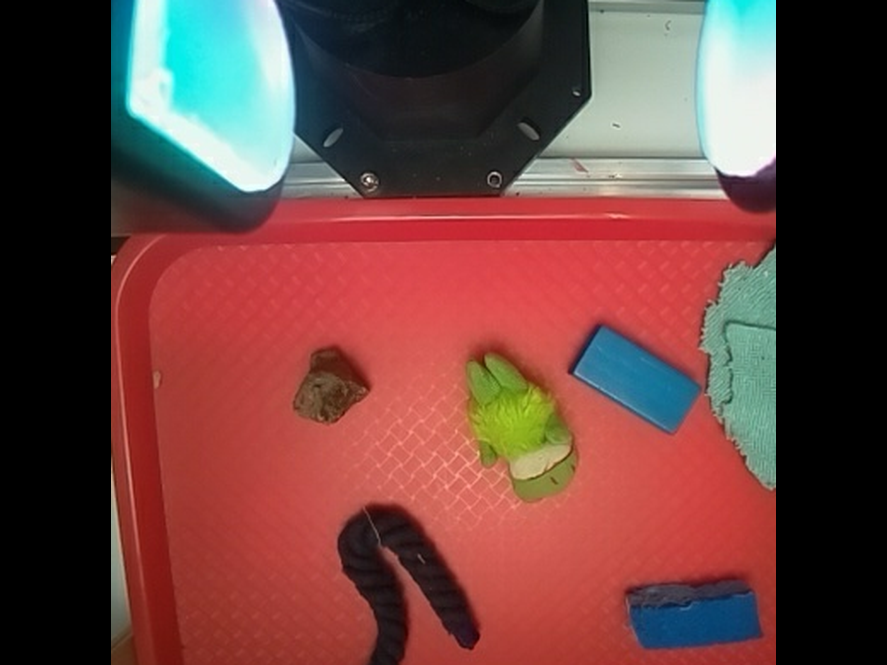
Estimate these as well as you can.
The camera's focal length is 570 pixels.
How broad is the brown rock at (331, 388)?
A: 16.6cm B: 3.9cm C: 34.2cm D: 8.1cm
B
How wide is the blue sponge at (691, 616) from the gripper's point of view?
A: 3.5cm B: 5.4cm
A
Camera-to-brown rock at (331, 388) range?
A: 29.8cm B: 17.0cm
A
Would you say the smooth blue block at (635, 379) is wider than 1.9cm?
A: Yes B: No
A
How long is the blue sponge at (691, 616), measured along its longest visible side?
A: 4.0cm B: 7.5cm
B
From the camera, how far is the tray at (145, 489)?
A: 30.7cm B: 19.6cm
A
